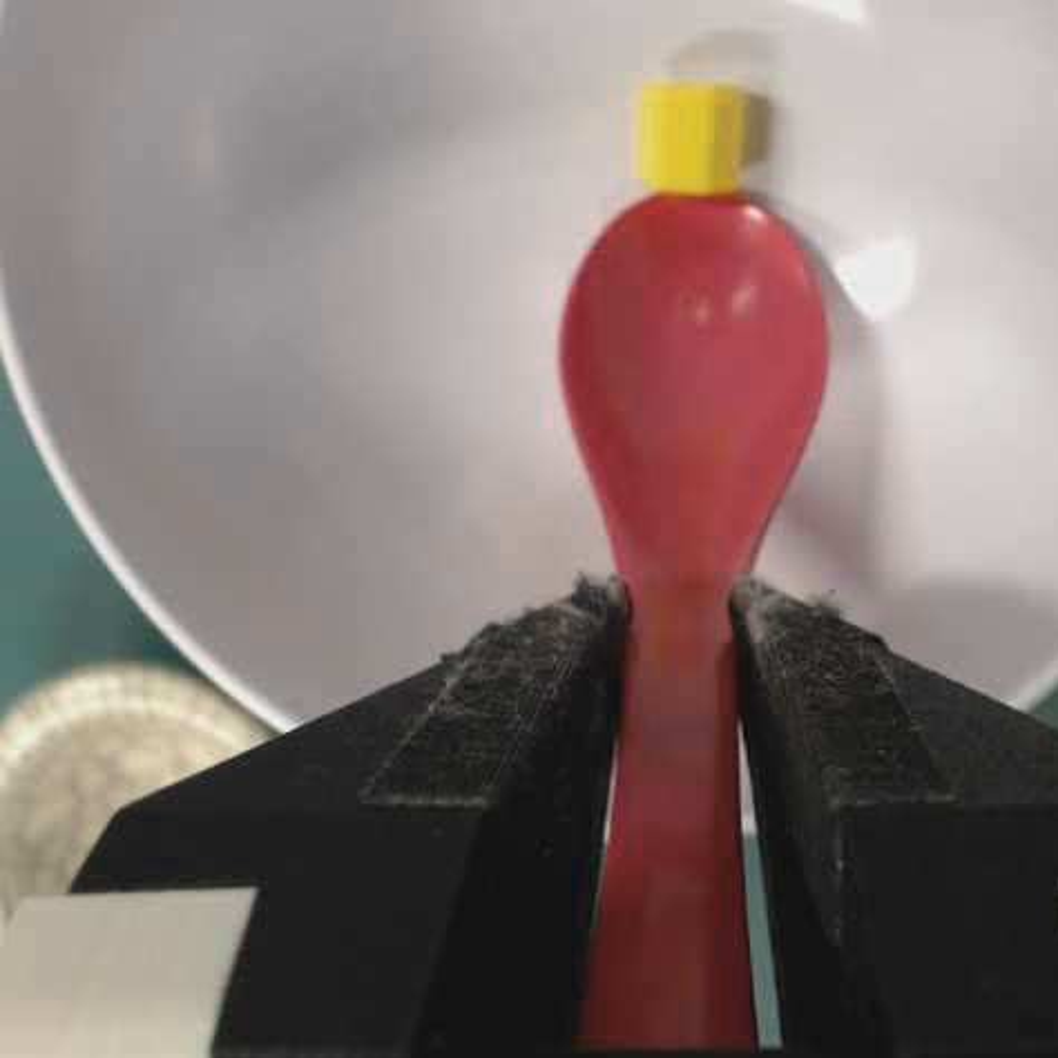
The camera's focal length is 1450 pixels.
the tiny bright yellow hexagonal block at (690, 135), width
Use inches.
0.6 in

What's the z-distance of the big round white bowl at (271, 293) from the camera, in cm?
20.8 cm

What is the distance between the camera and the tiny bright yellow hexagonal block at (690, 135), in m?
0.211 m

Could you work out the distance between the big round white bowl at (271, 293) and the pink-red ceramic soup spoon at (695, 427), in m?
0.069 m

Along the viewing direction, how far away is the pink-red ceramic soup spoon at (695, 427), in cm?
18.5 cm

